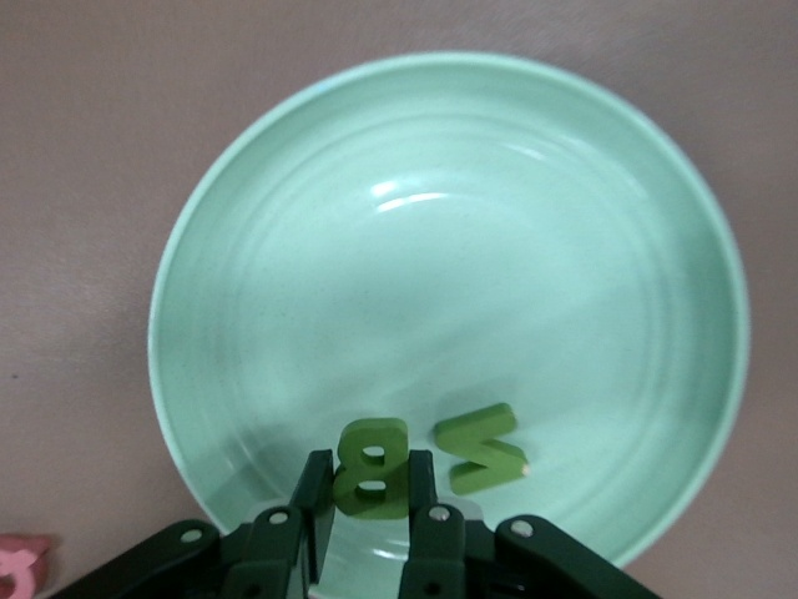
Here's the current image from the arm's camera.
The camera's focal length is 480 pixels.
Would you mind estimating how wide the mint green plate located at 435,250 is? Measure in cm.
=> 19.2
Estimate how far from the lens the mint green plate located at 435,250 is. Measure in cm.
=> 17.5
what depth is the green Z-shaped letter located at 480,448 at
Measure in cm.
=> 18.6
